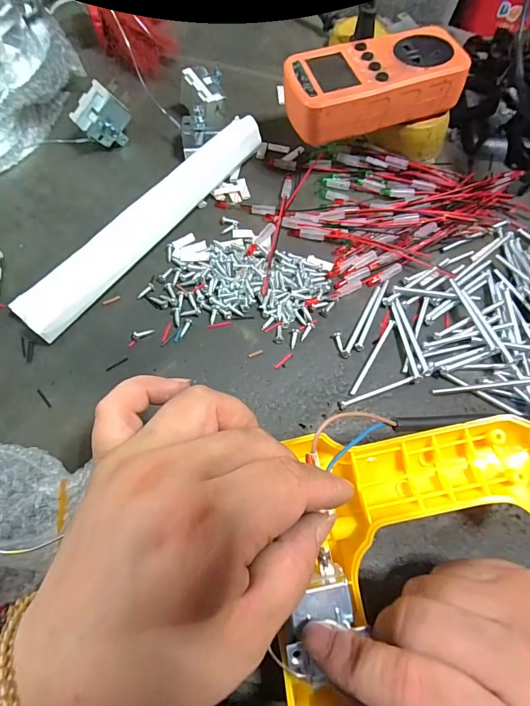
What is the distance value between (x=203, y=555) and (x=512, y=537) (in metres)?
0.187

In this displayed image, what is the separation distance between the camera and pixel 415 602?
0.149m

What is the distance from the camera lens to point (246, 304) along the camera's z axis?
0.268 metres

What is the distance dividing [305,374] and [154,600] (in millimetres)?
164

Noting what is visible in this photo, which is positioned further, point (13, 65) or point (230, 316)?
point (13, 65)

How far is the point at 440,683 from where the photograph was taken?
12.1 centimetres

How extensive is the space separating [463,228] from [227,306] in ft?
0.629

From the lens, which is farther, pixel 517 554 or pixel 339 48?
pixel 339 48

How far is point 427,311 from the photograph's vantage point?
0.900 feet

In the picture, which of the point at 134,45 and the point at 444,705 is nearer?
the point at 444,705

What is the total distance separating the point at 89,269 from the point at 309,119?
187mm

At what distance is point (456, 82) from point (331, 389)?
0.795 feet

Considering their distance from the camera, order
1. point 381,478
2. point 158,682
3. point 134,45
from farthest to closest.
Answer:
point 134,45, point 381,478, point 158,682

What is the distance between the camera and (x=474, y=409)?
243mm

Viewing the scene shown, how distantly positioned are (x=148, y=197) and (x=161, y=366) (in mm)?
133

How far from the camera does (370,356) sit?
25.8cm

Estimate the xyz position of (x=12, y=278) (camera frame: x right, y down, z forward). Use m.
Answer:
(-0.179, -0.053, 0.276)

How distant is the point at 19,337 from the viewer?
0.253 metres

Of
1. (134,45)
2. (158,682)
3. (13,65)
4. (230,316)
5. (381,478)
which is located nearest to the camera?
(158,682)

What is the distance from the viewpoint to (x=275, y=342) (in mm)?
259

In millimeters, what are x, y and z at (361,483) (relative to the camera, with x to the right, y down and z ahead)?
(49, 66, 196)

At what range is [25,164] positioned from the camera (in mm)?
324

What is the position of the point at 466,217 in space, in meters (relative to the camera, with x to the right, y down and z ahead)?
(0.154, -0.104, 0.299)
